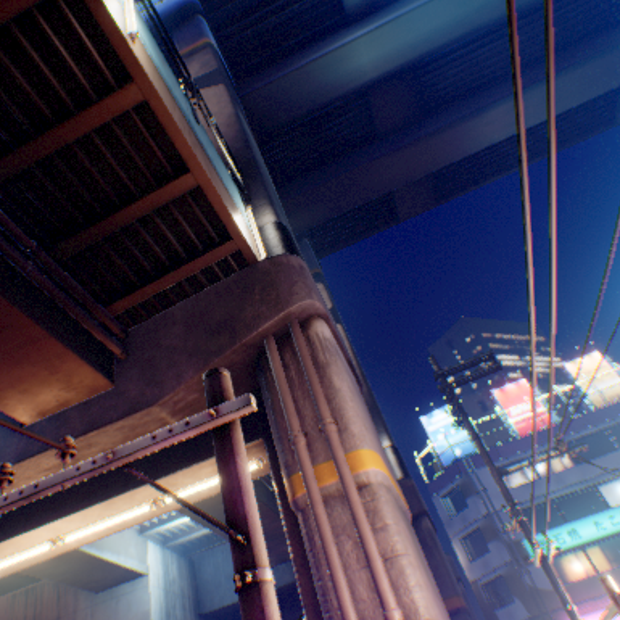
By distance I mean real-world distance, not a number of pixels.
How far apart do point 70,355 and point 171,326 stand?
2.05 metres

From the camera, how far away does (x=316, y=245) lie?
3407 cm

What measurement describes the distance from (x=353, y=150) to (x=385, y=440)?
1575 cm

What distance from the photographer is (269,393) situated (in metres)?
9.25

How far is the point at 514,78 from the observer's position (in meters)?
3.15

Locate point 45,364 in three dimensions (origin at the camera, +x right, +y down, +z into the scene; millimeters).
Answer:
(-4761, 979, 8830)

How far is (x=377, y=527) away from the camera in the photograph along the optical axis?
25.0 ft

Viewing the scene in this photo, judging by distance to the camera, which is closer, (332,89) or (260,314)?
(260,314)

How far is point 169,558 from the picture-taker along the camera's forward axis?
19828 millimetres

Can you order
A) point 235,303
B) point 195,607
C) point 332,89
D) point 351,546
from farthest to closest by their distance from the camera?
point 332,89 → point 195,607 → point 235,303 → point 351,546

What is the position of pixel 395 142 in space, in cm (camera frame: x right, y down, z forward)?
(450, -913, 2827)

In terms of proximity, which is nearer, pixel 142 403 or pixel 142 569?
pixel 142 403

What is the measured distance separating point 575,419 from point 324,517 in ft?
120

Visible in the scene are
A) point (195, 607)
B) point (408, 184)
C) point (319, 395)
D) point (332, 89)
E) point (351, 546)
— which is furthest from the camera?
point (408, 184)

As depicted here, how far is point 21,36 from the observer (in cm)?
647

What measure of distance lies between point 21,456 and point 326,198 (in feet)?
73.9

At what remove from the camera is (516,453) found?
38.8 metres

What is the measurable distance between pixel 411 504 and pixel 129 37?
1882cm

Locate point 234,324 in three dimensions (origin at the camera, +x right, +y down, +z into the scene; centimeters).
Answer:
(-147, 26, 967)

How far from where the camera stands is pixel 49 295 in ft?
27.3

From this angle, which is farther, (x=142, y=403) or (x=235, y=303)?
(x=235, y=303)

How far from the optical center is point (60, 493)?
10.4 meters

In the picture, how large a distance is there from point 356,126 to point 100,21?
22.9 meters
